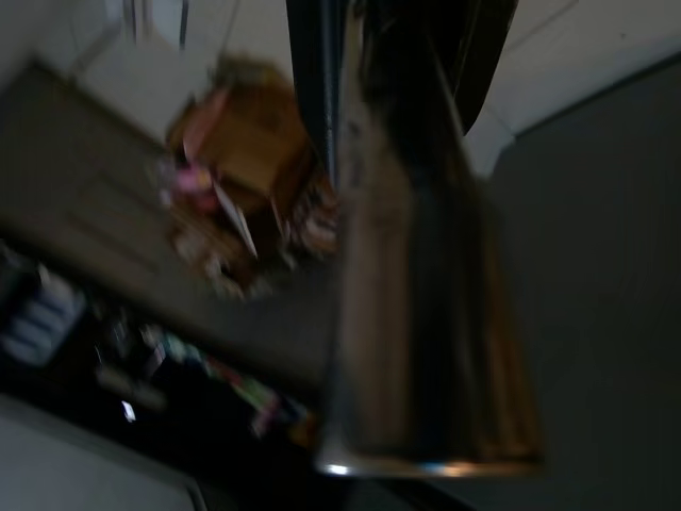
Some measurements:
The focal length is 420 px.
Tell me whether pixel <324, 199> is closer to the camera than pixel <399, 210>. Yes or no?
no
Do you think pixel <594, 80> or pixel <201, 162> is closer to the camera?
pixel <594, 80>
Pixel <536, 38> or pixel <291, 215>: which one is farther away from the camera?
pixel <291, 215>
